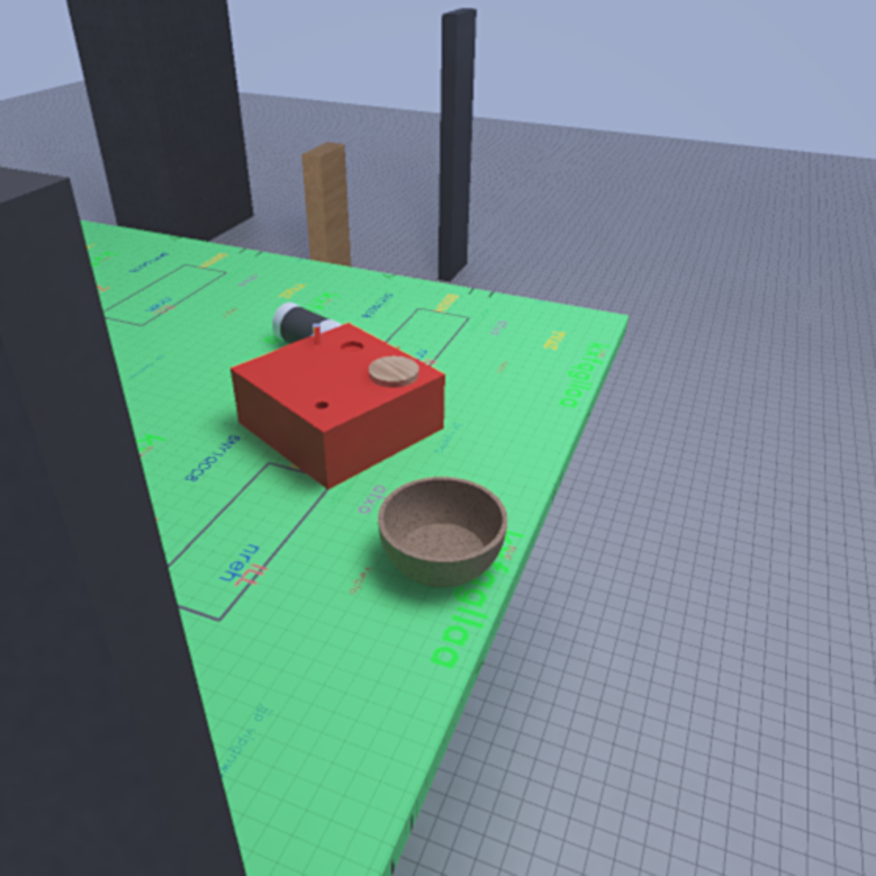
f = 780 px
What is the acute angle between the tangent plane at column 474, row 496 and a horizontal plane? 83°
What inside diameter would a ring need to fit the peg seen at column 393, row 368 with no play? 5.0 cm
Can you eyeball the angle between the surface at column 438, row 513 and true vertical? 30°
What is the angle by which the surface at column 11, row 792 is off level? 90°
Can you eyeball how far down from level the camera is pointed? 35°
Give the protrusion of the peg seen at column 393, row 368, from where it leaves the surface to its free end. 0.8 cm
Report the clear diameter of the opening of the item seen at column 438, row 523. 9.9 cm
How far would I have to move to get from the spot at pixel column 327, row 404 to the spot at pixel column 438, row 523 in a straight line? 15.7 cm
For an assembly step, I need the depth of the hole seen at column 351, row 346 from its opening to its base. 0.7 cm
